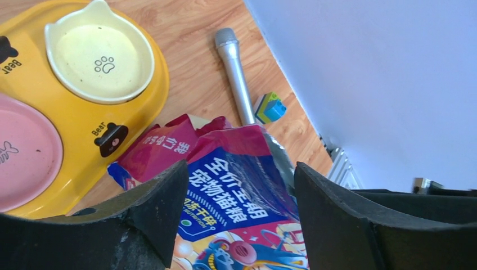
> The silver microphone right of the gripper? (Y/N)
N
> Find the left/right offset of the pink bowl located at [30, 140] relative to the tips of the gripper. Round it. Answer in a sentence.
Compared with the fingertips, the pink bowl sits off to the side by 10 in to the left.
> how far forward must the claw go to be level with the pink bowl
Round it. Answer in a sentence.
The gripper's remaining advance to be level with the pink bowl is 4 in.
